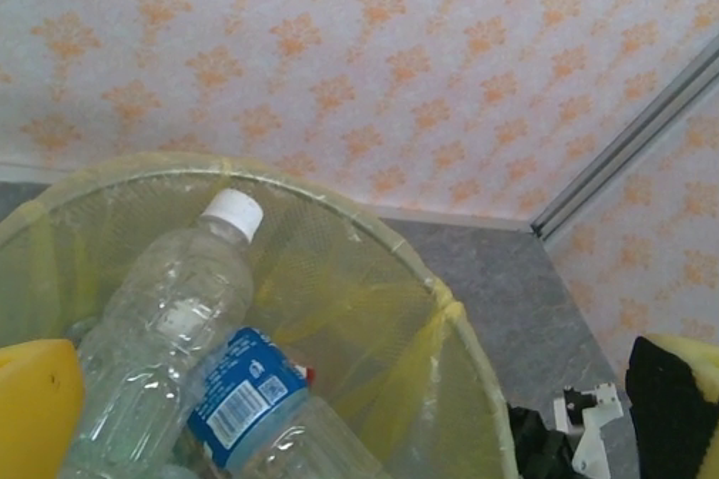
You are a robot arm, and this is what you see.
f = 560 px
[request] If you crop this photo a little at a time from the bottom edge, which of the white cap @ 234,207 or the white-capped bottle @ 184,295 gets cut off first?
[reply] the white-capped bottle
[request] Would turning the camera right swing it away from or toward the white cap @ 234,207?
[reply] away from
